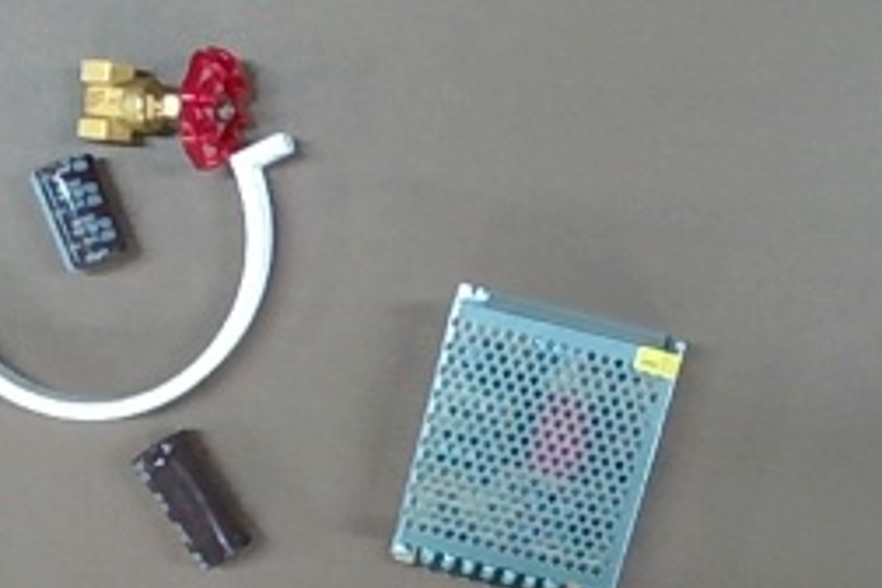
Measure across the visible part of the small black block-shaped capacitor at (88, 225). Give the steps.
True span ≈ 5.1 cm
Endpoints: (60, 158), (106, 268)
Span in pixels = √((106 - 60)² + (268 - 158)²) = 119 px
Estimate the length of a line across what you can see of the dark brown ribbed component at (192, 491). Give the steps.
True span ≈ 6.6 cm
Endpoints: (157, 439), (237, 558)
Span in pixels = √((237 - 157)² + (558 - 439)²) = 143 px
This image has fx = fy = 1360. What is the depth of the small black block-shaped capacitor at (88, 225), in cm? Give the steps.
Depth = focal length × true span / span in pixels = 1360 × 5.1 / 119 = 58.3 cm
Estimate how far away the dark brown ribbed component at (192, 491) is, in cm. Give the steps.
Depth = focal length × true span / span in pixels = 1360 × 6.6 / 143 = 62.8 cm
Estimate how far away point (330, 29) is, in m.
0.599
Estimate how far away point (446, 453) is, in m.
0.597
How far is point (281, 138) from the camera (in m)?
0.584
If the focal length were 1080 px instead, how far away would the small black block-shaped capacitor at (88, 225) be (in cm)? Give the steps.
Depth = focal length × true span / span in pixels = 1080 × 5.1 / 119 = 46.3 cm
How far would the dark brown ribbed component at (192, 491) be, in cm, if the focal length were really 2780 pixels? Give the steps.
Depth = focal length × true span / span in pixels = 2780 × 6.6 / 143 = 128.3 cm
